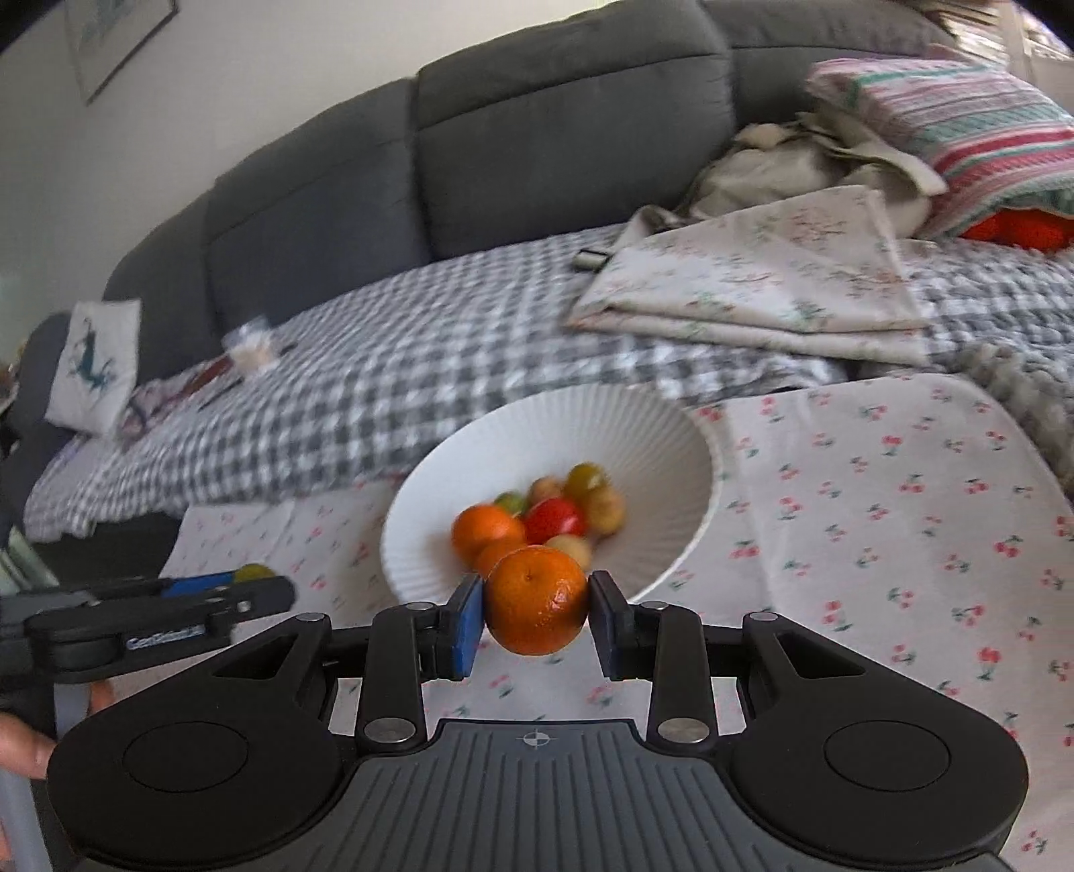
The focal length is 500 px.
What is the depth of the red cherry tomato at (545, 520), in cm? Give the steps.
True size ≈ 3.4 cm
Endpoints: (525, 525), (581, 513)
Size in the image = √((581 − 525)² + (525 − 513)²) = 57 px
Distance = focal length × true size ÷ size in the image = 500 × 3.4 ÷ 57 = 29.8 cm
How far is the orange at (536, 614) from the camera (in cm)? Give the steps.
True size ≈ 2.9 cm
Endpoints: (536, 545), (536, 655)
Size in the image = 655 − 545 = 110 px
Distance = focal length × true size ÷ size in the image = 500 × 2.9 ÷ 110 = 13.2 cm
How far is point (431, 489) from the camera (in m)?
0.355
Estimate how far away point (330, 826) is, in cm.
3.8
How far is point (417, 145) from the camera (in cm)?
79.4
